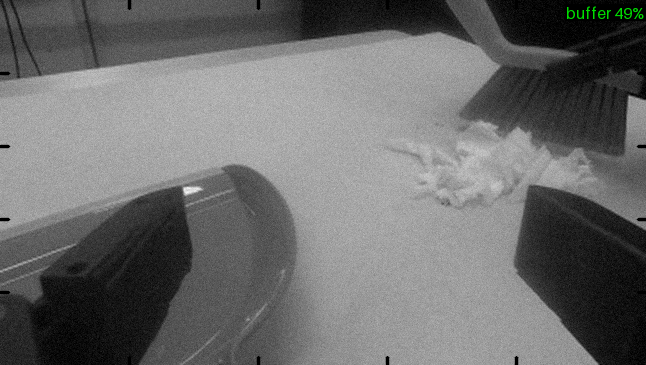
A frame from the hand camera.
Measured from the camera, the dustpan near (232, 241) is 22.3 cm away.
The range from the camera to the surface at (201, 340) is 17.3 cm.
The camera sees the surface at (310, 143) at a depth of 32.7 cm.
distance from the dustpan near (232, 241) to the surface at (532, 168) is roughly 24.1 cm
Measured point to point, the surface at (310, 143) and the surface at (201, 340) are 19.1 cm apart.
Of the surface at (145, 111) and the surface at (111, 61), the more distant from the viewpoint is the surface at (111, 61).
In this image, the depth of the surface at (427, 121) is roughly 39.1 cm.
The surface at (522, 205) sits 29.0 cm from the camera.
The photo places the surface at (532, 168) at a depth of 31.0 cm.
